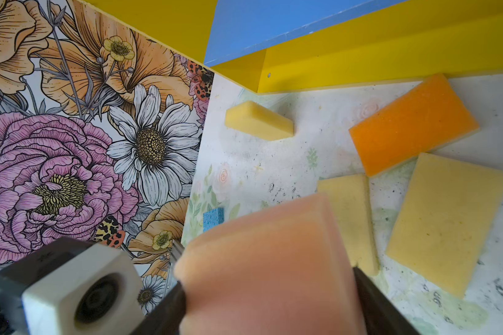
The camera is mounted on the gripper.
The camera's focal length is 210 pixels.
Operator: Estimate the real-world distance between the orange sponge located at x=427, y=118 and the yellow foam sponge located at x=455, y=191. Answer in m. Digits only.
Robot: 0.078
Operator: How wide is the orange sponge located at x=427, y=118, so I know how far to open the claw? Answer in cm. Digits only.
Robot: 6.8
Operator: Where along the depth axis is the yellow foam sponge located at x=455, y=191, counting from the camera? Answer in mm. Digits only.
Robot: 205
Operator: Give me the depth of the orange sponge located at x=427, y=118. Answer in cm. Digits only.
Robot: 23.0
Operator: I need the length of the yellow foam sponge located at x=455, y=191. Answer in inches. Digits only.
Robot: 4.5
